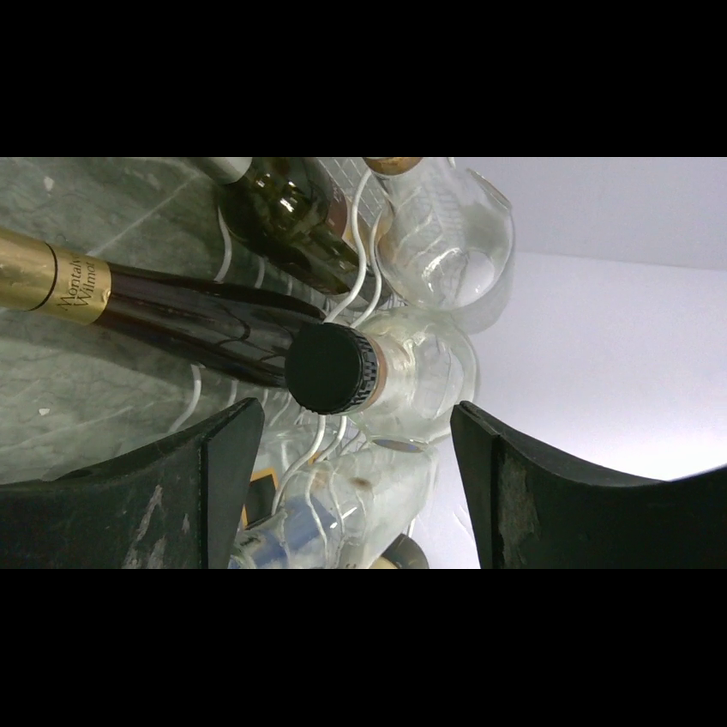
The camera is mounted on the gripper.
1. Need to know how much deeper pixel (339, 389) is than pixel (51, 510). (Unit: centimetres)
By about 5.8 cm.
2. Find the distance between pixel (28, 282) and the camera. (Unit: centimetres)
Pixel (28, 282) sits about 13.2 cm away.
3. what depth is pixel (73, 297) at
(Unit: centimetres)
It's roughly 14.5 cm from the lens.
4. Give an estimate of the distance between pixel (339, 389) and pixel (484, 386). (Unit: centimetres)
They're about 49.9 cm apart.
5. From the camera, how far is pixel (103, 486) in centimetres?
The camera is 6.2 cm from pixel (103, 486).
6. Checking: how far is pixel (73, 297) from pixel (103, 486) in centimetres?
Around 11.9 cm, point to point.
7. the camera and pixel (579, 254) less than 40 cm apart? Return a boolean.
False
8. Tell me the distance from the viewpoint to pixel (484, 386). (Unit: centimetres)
Pixel (484, 386) sits about 57.2 cm away.
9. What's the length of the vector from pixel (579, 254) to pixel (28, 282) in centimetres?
roughly 68.2 cm
